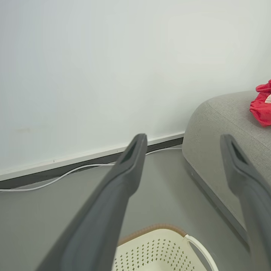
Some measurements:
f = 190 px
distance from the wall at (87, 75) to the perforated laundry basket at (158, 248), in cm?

Straight line: 45.8 centimetres.

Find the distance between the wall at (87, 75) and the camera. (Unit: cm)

It's roughly 51.0 centimetres from the lens.

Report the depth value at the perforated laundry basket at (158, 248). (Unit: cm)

I'd estimate 41.6 centimetres.

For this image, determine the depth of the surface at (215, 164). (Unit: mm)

Close to 468 millimetres.

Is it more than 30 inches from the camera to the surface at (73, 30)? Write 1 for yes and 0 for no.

0

